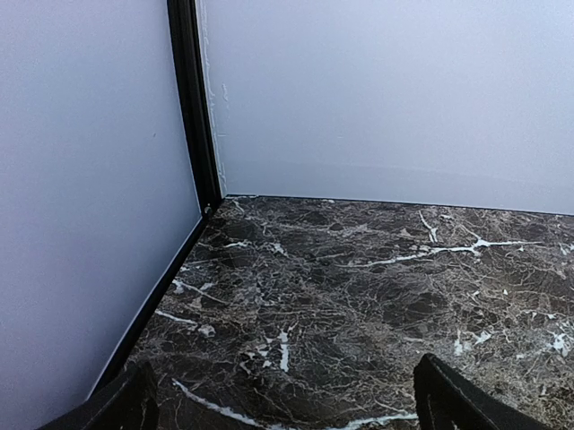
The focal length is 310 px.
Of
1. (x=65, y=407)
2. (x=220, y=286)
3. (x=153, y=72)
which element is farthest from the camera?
(x=153, y=72)

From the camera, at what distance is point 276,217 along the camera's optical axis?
0.404 meters

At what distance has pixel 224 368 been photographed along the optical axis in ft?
0.722

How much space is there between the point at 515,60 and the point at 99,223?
54.5cm

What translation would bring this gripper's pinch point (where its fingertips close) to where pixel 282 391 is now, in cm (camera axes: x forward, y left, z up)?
(11.0, 0.0, -7.5)

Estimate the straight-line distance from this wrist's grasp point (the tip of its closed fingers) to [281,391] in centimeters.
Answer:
13.3

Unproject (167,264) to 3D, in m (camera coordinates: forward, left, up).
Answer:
(0.369, 0.142, -0.061)

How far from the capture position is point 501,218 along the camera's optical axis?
365 millimetres

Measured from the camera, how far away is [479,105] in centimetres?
34.6

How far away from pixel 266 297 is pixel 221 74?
1.018ft

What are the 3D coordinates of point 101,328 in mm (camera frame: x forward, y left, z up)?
(247, 170, -107)

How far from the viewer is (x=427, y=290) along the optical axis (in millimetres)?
273

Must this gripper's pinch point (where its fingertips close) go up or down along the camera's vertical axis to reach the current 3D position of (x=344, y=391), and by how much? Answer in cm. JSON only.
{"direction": "down", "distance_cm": 7.4}

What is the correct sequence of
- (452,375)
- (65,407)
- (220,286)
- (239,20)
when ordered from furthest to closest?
(239,20), (220,286), (65,407), (452,375)

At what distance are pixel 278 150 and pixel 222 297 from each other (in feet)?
0.799

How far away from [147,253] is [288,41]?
1.052 feet

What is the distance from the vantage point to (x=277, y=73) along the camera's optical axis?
0.387m

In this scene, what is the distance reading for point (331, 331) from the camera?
0.247 metres

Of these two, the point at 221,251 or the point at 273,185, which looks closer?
the point at 221,251

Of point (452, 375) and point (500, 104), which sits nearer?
point (452, 375)

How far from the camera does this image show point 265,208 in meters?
0.426

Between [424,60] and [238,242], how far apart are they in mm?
335

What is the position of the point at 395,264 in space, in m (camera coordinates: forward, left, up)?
(0.309, -0.124, -0.052)

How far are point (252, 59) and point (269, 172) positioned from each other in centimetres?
17.2

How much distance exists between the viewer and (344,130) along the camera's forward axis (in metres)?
0.411

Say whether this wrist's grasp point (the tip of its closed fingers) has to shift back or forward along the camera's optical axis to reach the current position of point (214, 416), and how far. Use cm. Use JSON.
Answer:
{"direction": "forward", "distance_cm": 9.2}

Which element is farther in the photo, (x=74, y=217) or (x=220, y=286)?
(x=220, y=286)
